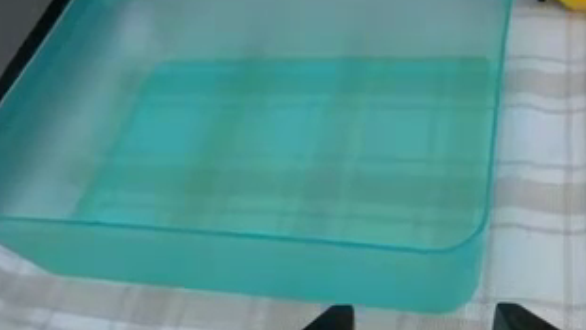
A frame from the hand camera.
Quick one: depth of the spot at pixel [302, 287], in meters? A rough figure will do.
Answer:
approx. 0.27 m
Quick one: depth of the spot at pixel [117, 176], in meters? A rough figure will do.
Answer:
approx. 0.38 m
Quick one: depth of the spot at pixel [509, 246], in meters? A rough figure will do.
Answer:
approx. 0.27 m
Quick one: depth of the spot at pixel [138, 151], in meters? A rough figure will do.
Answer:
approx. 0.39 m
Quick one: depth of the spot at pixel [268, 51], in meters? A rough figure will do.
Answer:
approx. 0.41 m
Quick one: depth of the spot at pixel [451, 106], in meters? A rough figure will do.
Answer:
approx. 0.34 m
